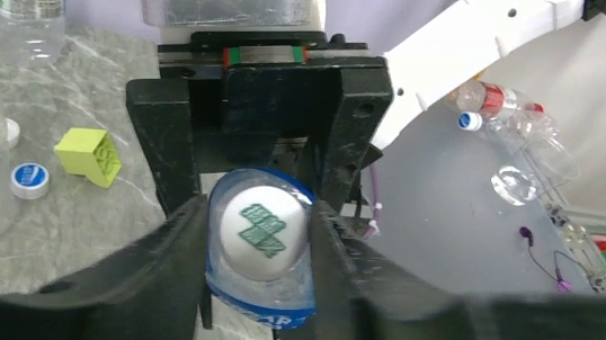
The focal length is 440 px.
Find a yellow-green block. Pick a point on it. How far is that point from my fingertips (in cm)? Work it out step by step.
Where the fingertips would meet: pixel (259, 209), depth ≈ 14.9 cm
Yellow-green block: pixel (87, 153), depth ≈ 39.5 cm
Forward = object depth - fingertip depth = 39.5 - 14.9 = 24.6 cm
Right of the fingertips ≈ -16.5 cm
Down from the fingertips ≈ -2.1 cm
Straight-line distance = √(forward² + right² + down²) = √(24.6² + (-16.5)² + (-2.1)²) = 29.7 cm
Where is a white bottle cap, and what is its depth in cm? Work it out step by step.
Pixel: (28, 177)
Edges: (29, 163), (29, 198)
Span in pixels = 198 - 163 = 35 px
Real span ≈ 3.2 cm
Distance from the camera = focal length × real span / span in pixels = 440 × 3.2 / 35 = 40.2 cm
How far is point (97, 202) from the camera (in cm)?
41.4
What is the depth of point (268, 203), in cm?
14.1
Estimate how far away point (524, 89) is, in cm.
99.5
